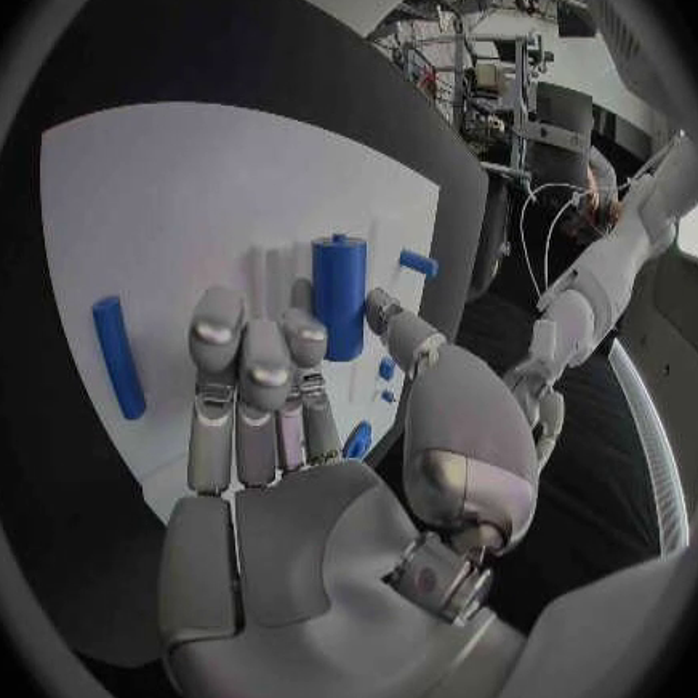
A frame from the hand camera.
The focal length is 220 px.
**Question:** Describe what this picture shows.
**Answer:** A grey robotic hand reaches over a white board with several blue pieces on it, with another robot arm and some equipment off to the right.

**Question:** At what distance from the camera does the point located at (340, 295) appear (mm)? Reply in plain English.
**Answer:** Close to 122mm.

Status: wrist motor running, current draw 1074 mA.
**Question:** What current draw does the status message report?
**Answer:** The reported current draw is 1074 mA.

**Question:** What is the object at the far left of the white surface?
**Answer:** A blue rod

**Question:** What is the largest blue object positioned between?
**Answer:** It is between the robot hand's fingers and its thumb.

